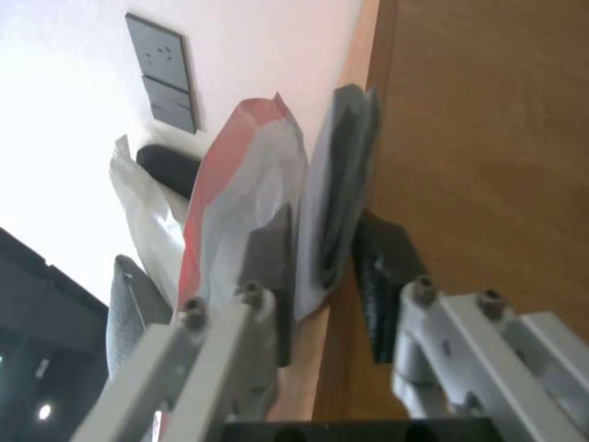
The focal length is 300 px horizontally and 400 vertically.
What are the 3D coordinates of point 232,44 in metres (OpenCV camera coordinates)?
(-0.092, -0.191, 0.430)

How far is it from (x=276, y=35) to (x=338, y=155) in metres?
0.346

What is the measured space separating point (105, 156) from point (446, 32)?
31.53 inches

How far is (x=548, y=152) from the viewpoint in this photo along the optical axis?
0.600 feet

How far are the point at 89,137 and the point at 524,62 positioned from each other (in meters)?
0.823

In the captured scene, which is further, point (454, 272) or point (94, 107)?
point (94, 107)

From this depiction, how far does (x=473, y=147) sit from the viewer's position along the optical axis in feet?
0.570

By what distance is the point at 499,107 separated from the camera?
7.40 inches

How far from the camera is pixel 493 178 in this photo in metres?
0.169

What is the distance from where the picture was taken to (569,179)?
179 mm

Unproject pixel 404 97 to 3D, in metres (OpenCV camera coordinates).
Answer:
(0.064, -0.055, 0.177)

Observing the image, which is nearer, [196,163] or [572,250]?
[572,250]

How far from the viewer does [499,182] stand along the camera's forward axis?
0.169 meters

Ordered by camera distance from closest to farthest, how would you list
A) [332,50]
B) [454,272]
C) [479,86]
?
1. [454,272]
2. [479,86]
3. [332,50]

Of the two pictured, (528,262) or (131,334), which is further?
(131,334)

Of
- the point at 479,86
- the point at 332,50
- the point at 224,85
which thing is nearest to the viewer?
the point at 479,86

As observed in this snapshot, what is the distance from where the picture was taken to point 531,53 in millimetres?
210

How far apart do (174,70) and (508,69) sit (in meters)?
0.459

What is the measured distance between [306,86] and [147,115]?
34.8cm

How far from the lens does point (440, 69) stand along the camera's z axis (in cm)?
18.9

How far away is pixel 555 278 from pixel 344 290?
120mm

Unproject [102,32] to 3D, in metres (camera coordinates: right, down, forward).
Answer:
(-0.315, -0.230, 0.480)

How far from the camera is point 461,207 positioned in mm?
159
